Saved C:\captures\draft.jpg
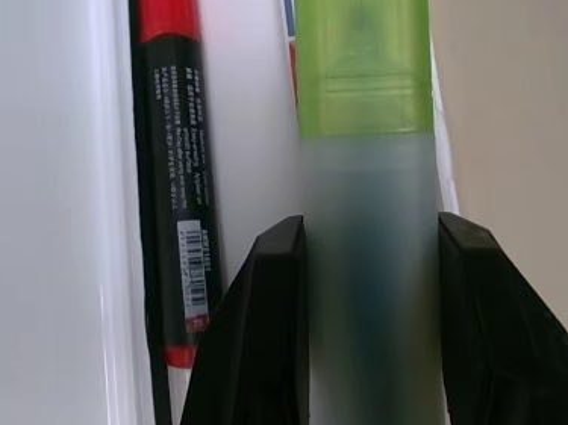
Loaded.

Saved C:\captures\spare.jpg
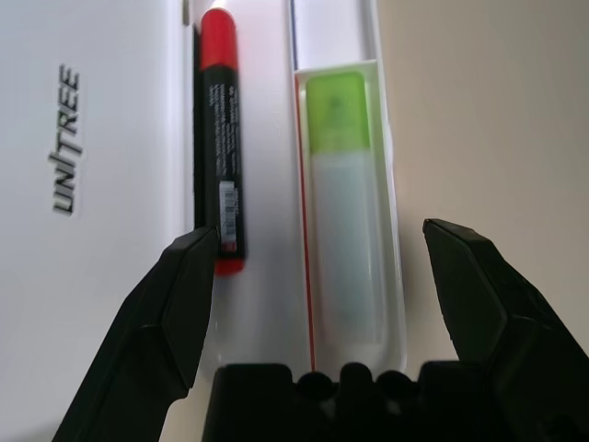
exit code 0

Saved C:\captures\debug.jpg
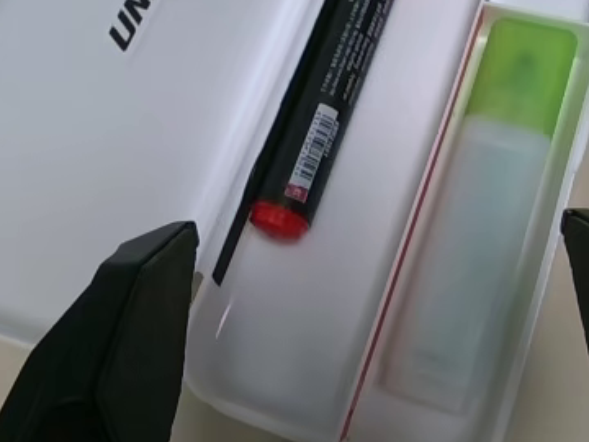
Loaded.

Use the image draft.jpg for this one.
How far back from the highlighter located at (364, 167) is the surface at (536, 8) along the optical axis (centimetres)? about 5.9 centimeters
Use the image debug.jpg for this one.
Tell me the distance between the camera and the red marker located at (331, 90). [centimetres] about 18.6 centimeters
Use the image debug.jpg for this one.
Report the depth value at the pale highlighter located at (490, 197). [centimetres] about 17.5 centimeters
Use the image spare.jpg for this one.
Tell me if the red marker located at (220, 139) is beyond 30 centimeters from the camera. nope
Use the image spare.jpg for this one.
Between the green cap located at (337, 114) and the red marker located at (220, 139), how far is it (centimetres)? about 5.2 centimeters
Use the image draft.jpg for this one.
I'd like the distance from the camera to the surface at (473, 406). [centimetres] about 8.2 centimeters
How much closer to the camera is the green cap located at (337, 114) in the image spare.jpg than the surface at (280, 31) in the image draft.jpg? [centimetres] 2.4 centimeters
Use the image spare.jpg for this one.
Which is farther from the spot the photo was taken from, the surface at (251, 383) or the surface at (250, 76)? the surface at (250, 76)
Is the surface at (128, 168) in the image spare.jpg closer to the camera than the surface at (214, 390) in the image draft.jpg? nope
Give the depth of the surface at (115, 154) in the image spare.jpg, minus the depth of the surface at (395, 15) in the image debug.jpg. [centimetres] -6.5 centimeters
